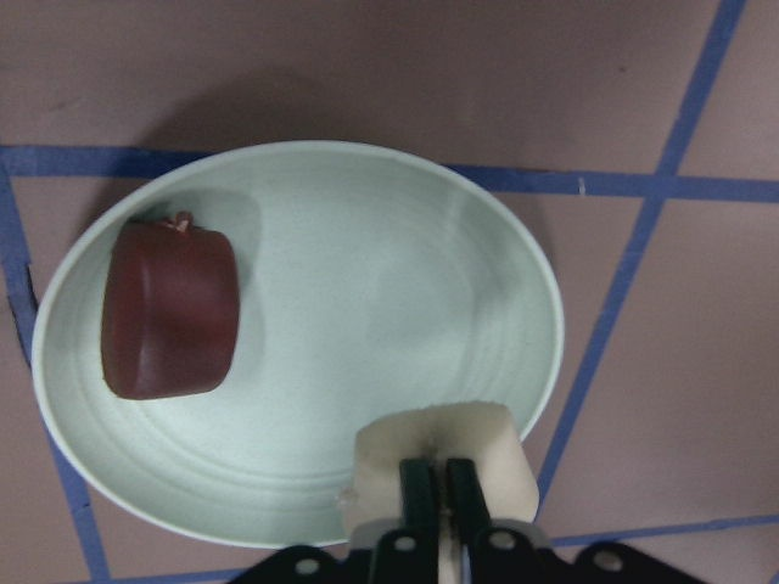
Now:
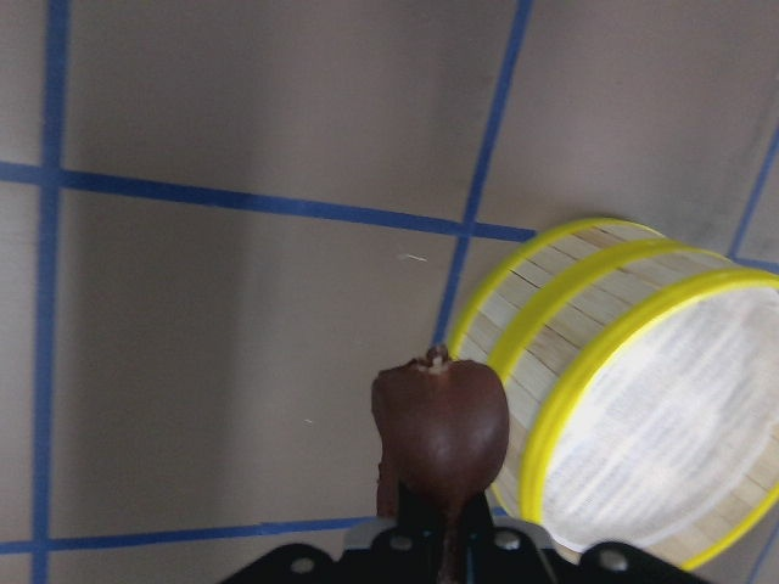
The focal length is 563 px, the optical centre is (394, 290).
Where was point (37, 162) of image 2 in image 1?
[652, 171]
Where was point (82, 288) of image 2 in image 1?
[643, 310]
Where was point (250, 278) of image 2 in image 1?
out of view
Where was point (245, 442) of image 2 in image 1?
[731, 451]
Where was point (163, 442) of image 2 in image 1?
[657, 454]
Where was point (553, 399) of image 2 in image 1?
out of view
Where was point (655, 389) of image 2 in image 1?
out of view
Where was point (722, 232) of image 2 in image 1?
out of view
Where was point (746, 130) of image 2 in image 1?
out of view
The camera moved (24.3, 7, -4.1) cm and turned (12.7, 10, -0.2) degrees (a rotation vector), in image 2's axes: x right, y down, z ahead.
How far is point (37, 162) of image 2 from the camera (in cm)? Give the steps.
Match in image 1: (652, 171)
Lens distortion: small
With the camera's turn undone = (652, 171) rotated by (-12.7, -10, 0.2) degrees = (537, 302)
Disparity in x = 537 - 37 = 500 px
Pixels from centre = 537 - 394 = 143 px
Depth = (focal length · move right - pixels from centre · move ahead) / disparity = (563 · 24.3 - 143 · (-4.1)) / 500 = (13680.9 - (-586.3)) / 500 = 14267.2 / 500 = 28.5 cm
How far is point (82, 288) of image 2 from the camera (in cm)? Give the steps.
Match in image 1: (643, 310)
Lens distortion: small
With the camera's turn undone = (643, 310) rotated by (-12.7, -10, 0.2) degrees = (538, 434)
Disparity in x = 538 - 82 = 456 px
Pixels from centre = 538 - 394 = 144 px
Depth = (focal length · move right - pixels from centre · move ahead) / disparity = (563 · 24.3 - 144 · (-4.1)) / 456 = (13680.9 - (-590.4)) / 456 = 14271.3 / 456 = 31.3 cm
